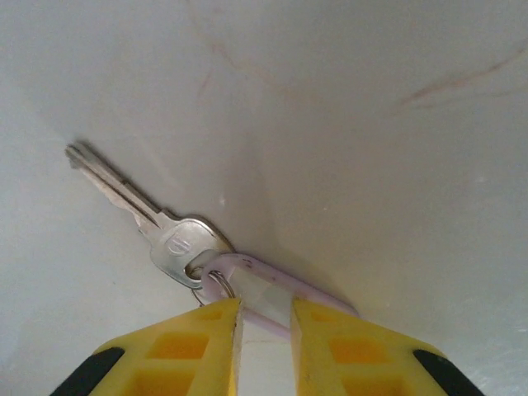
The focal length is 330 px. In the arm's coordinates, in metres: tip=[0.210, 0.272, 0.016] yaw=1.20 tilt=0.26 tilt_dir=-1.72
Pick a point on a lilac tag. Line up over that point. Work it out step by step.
Lilac tag: at (272, 276)
Spot straight below the gripper: (268, 310)
Offset right in the image ≈ 0.001 m
Offset up in the image ≈ 0.014 m
Image right, in the arm's axes = (cos(yaw), sin(yaw)) = (cos(1.20), sin(1.20)) = (0.362, 0.932)
Image up, in the arm's axes = (-sin(yaw), cos(yaw)) = (-0.932, 0.362)
Move = offset right * image right + offset up * image up = 0.001 * (0.362, 0.932) + 0.014 * (-0.932, 0.362) = (-0.013, 0.006) m
Goal = tip + move = (0.210, 0.272) + (-0.013, 0.006) = (0.197, 0.278) m
Distance to move = sqrt((-0.013)^2 + 0.006^2) = 0.014 m
Lined up to begin with (within 0.02 m)? 0.014 < 0.02, so yes
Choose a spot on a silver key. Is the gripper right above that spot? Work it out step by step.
Silver key: at (183, 247)
Spot straight below the gripper: (268, 310)
Offset right in the image ≈ -0.025 m
Offset up in the image ≈ 0.018 m
Image right, in the arm's axes = (cos(yaw), sin(yaw)) = (cos(1.20), sin(1.20)) = (0.362, 0.932)
Image up, in the arm's axes = (-sin(yaw), cos(yaw)) = (-0.932, 0.362)
Move = offset right * image right + offset up * image up = -0.025 * (0.362, 0.932) + 0.018 * (-0.932, 0.362) = (-0.026, -0.017) m
Goal = tip + move = (0.210, 0.272) + (-0.026, -0.017) = (0.184, 0.255) m
Distance to move = sqrt((-0.026)^2 + (-0.017)^2) = 0.031 m
Lined up (within 0.02 m)? 0.031 >= 0.02, so no
